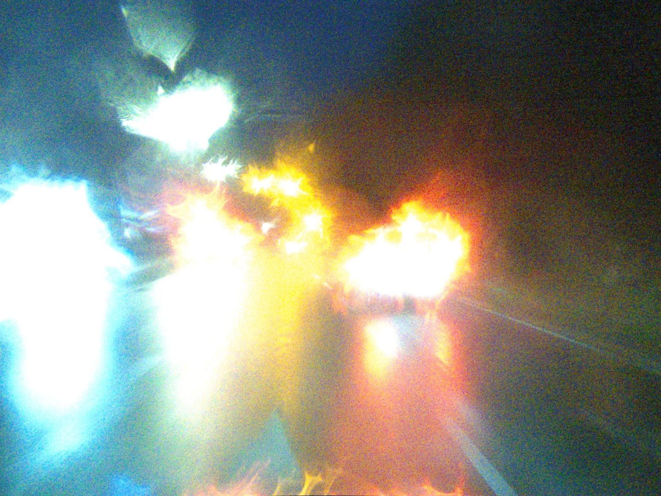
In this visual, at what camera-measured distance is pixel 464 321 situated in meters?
14.3

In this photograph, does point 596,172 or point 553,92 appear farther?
point 553,92

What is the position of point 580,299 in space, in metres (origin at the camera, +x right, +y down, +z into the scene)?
(4.98, 0.98, 13.37)

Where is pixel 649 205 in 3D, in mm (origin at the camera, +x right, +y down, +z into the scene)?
(7897, -1010, 16648)

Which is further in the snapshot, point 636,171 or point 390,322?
point 636,171

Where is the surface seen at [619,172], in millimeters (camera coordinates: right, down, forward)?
(8738, -2175, 20343)

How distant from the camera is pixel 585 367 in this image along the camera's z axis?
8576 mm

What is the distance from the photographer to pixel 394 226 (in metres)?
14.5

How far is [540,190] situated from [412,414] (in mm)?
20000

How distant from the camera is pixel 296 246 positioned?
1958 inches

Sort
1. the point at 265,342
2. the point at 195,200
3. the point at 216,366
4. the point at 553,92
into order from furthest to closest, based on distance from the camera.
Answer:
the point at 195,200 > the point at 553,92 > the point at 265,342 > the point at 216,366

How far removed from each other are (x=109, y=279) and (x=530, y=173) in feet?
57.4

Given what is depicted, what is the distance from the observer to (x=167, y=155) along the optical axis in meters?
21.6

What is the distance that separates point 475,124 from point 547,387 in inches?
985

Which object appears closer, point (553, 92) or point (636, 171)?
point (636, 171)

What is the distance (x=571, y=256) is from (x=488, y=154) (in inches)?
747

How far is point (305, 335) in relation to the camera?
1097 centimetres

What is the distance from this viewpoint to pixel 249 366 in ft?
27.1

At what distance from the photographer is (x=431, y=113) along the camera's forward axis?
1412 inches

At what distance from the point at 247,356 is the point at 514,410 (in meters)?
3.90

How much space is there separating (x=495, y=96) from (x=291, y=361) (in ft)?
66.1

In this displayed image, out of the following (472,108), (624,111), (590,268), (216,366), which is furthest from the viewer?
(472,108)

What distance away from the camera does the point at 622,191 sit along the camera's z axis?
18703 millimetres
